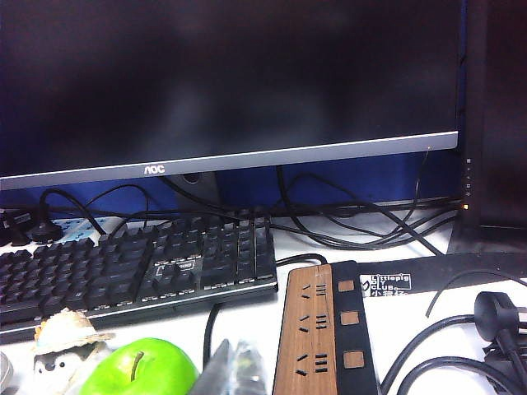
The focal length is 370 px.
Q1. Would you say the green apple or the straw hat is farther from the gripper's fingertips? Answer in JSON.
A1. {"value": "straw hat"}

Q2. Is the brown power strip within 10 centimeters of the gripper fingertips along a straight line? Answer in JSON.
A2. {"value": false}

